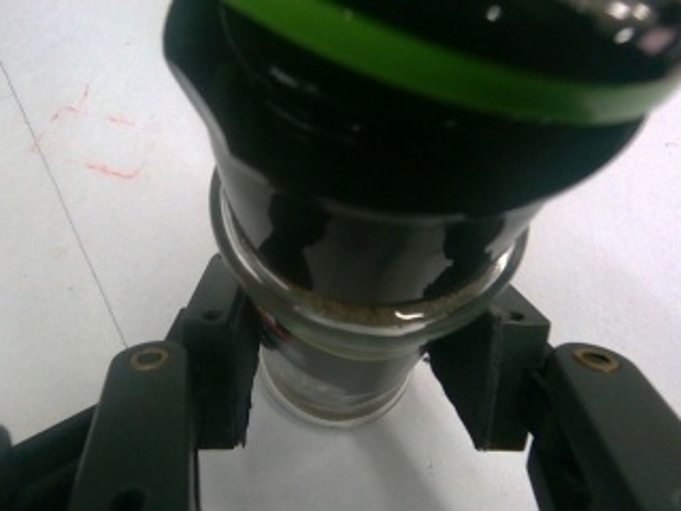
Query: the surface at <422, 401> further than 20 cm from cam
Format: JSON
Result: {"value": false}
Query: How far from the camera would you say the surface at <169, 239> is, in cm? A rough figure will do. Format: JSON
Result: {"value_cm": 14}
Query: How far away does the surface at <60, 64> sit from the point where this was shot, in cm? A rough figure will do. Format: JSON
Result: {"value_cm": 18}
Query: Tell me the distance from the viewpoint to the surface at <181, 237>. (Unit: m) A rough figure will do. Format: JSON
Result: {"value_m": 0.15}
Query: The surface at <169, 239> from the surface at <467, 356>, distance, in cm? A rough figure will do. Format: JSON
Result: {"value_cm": 10}
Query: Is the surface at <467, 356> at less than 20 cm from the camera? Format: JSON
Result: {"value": true}
